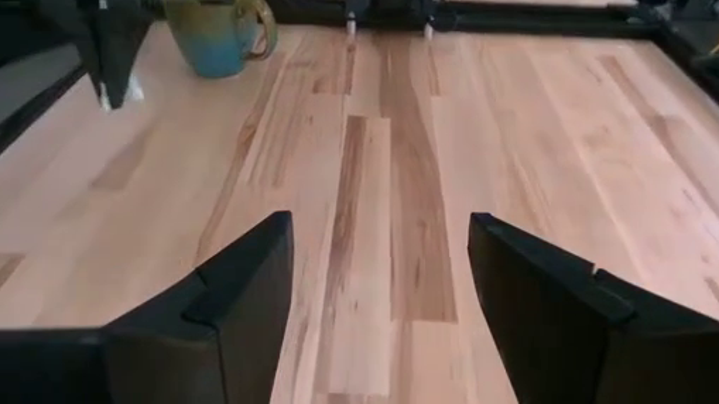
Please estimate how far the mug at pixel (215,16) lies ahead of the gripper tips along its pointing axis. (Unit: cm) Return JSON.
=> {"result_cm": 37.9}
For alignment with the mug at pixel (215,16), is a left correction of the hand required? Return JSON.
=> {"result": true}
